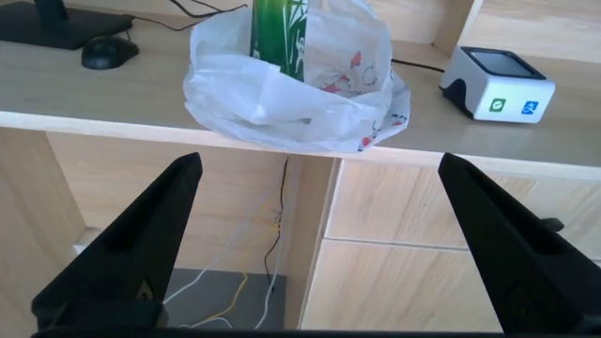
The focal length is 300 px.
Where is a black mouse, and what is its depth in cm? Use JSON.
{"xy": [107, 52], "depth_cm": 39.5}
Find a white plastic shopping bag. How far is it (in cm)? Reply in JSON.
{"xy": [292, 89], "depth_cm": 20.1}
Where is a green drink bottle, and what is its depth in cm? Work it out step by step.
Location: (280, 34)
Opposite edges: (251, 38), (305, 40)
Span in the image = sqrt((305 - 251)^2 + (40 - 38)^2) = 54 px
Actual span ≈ 5.9 cm
Depth = focal length * actual span / span in the image = 300 * 5.9 / 54 = 32.8 cm
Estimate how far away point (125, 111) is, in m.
0.329
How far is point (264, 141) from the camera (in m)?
0.286
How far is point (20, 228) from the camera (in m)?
0.768
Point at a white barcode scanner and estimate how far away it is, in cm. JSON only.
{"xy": [496, 84], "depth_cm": 36.8}
